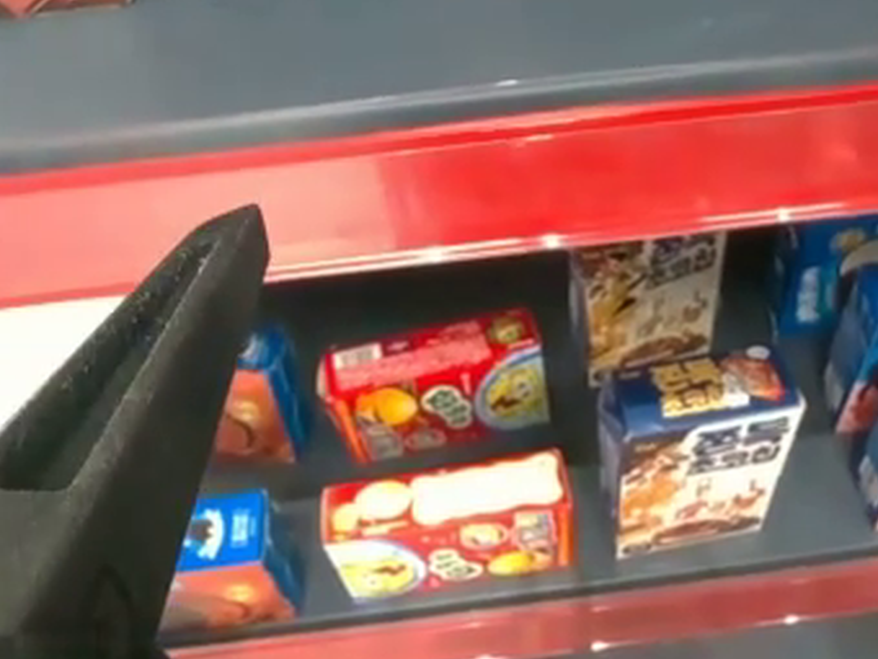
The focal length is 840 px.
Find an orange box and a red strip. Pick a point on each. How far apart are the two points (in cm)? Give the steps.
Orange box: at (437, 528), depth ≈ 52.5 cm
Red strip: at (494, 187), depth ≈ 25.5 cm
Difference in the image plane ≈ 18.4 cm
Depth difference = 52.5 - 25.5 = 27.0 cm
Total distance = √(difference in the image plane² + depth difference²) = √(18.4² + 27.0²) = 32.7 cm
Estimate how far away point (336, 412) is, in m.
0.605
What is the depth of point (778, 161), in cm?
25.9
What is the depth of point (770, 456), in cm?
51.8
